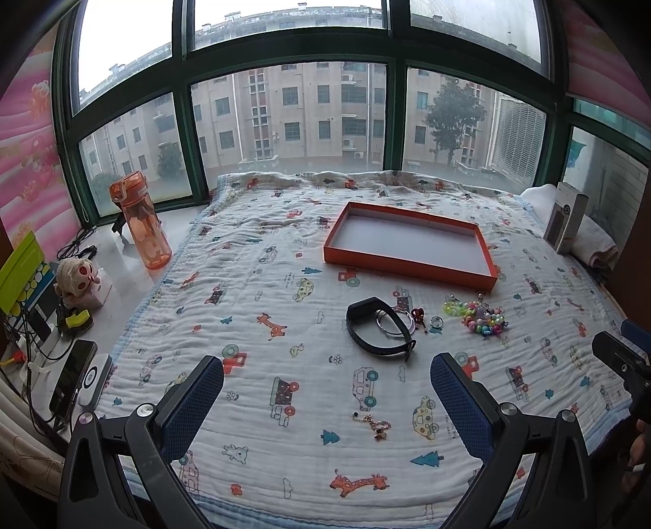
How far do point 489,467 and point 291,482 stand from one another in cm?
20.7

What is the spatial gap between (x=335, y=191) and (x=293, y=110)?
274mm

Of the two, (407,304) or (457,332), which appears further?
(407,304)

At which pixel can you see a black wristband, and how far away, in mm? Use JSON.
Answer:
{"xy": [381, 334], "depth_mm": 313}

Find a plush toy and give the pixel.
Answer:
(77, 281)

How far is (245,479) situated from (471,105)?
0.96 meters

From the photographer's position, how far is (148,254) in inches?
17.42

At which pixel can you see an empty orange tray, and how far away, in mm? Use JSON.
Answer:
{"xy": [411, 267], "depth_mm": 384}

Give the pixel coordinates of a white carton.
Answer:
(568,222)

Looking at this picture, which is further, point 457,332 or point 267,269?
point 267,269

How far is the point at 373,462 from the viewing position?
190 mm

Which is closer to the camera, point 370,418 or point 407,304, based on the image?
point 370,418

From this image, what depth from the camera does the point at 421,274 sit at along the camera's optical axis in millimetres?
388

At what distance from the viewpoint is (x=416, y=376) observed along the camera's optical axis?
0.26 metres

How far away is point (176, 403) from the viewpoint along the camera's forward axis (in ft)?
0.23

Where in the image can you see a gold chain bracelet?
[376, 425]

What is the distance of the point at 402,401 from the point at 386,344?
80 mm

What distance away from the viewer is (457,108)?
1.766 ft

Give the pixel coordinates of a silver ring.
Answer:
(436, 322)

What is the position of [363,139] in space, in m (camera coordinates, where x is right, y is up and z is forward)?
(0.107, 0.417, 0.638)

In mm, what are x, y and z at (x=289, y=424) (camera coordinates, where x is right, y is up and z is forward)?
(-37, -145, 226)

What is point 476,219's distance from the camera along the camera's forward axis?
55.3cm

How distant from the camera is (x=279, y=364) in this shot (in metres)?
0.28
